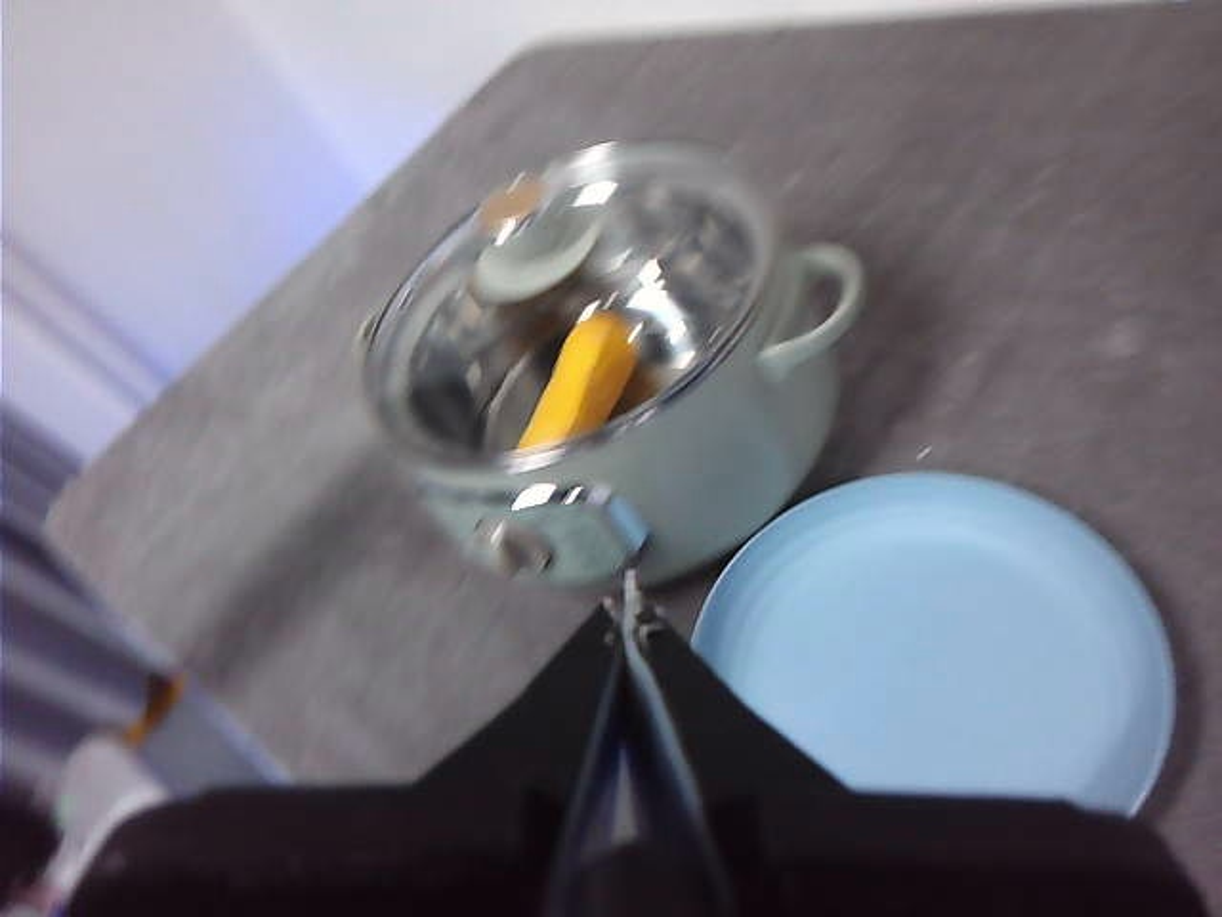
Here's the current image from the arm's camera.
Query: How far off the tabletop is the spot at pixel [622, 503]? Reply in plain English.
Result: Its height is 9.6 centimetres.
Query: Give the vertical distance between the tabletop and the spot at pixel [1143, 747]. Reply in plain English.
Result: It's 1.6 centimetres up.
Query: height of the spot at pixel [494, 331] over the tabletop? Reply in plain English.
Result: Its height is 9.3 centimetres.
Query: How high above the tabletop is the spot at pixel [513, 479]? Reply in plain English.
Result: Its height is 12.6 centimetres.
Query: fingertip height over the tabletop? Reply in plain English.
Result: The drop is 28.1 centimetres.
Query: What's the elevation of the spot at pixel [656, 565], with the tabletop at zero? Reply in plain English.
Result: It's 4.5 centimetres up.
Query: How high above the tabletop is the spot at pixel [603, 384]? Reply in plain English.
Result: Its height is 7.4 centimetres.
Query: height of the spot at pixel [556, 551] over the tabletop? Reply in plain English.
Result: It's 8.0 centimetres up.
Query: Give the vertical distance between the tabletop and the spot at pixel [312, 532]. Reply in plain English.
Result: It's 0.0 centimetres up.
